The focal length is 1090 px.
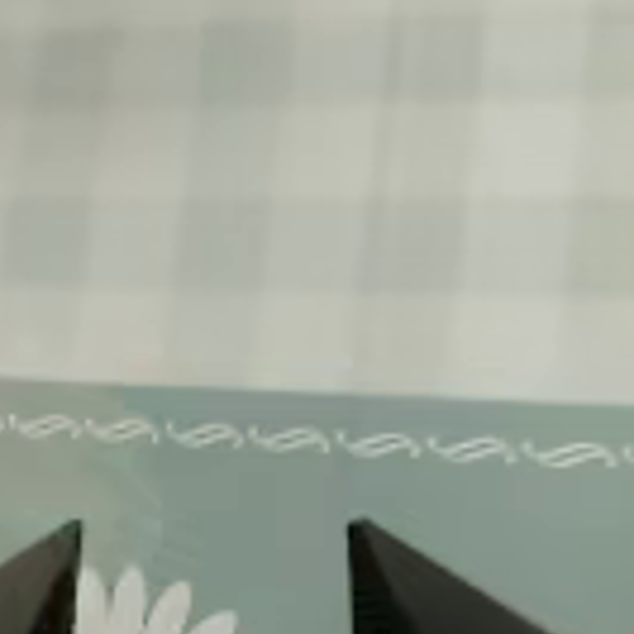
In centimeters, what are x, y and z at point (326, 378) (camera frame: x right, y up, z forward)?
(0.4, -2.5, 43.4)

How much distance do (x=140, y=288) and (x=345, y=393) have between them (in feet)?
0.32

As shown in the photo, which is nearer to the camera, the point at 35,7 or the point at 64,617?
the point at 64,617

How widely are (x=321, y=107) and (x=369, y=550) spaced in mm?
308

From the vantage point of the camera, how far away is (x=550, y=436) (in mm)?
415

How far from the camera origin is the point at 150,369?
44.6 centimetres

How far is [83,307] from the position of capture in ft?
1.50

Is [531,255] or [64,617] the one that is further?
[531,255]

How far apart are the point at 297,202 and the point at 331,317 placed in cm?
5.1

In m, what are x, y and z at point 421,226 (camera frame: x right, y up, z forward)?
(0.041, 0.036, 0.443)

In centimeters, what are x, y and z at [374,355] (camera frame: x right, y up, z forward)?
(2.2, -1.5, 43.4)

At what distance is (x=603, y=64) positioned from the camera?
44.2 cm

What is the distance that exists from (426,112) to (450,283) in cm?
7.3

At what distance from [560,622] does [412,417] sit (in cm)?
9.0

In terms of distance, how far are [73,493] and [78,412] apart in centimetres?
3.4

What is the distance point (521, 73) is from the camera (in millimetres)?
447

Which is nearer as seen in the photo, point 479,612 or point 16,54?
point 479,612

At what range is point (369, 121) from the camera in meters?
0.46

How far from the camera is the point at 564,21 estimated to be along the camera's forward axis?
448 millimetres

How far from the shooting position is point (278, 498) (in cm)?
42.5

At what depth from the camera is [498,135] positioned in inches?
17.53
